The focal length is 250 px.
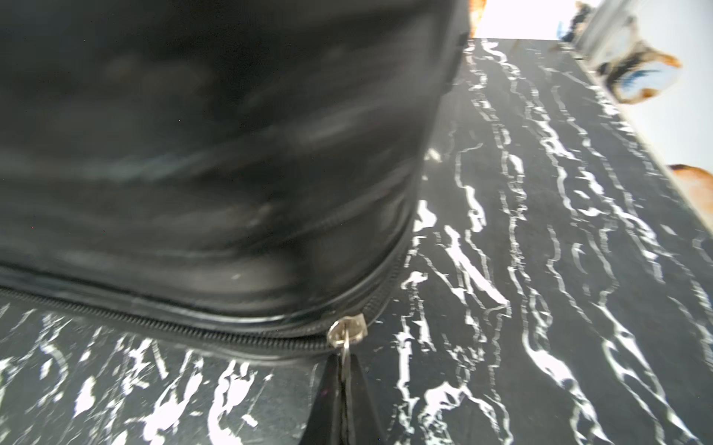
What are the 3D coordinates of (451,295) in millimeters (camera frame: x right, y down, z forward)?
(83, 52, 199)

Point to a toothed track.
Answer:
(192, 332)

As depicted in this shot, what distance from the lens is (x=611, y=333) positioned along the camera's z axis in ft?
0.60

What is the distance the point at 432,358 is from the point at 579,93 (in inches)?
15.55

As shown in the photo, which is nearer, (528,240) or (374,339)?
(374,339)

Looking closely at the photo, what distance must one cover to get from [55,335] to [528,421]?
340 millimetres

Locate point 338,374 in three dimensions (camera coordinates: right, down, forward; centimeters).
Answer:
(-0.3, 4.7, 8.4)

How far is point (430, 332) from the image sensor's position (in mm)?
185

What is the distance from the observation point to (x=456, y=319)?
0.19 m

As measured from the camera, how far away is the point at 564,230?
0.746 ft

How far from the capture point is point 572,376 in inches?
6.65

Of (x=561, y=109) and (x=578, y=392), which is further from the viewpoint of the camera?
(x=561, y=109)

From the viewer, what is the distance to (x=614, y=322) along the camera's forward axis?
186 mm

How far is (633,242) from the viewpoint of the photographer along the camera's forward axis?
21.9 centimetres

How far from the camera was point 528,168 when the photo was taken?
268mm

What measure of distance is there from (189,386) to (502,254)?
0.26 metres

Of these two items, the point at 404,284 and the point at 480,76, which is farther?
the point at 480,76

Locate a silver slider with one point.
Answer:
[346, 329]

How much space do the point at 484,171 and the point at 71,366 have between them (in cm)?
38.6
